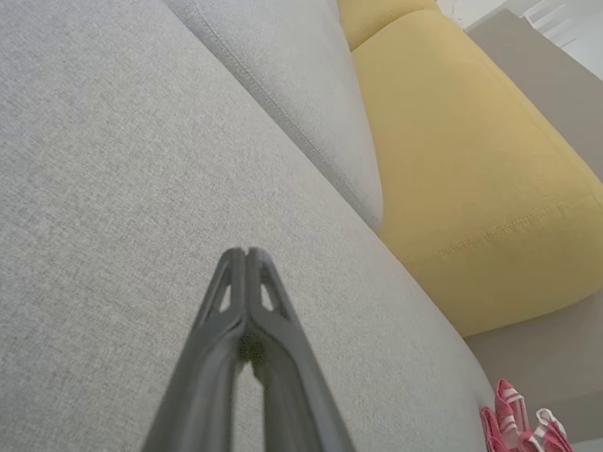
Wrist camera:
| the garment at (522, 446) z-depth | 490 mm |
| the surface at (364, 31) camera range | 1627 mm |
| the surface at (354, 99) distance to camera | 939 mm |
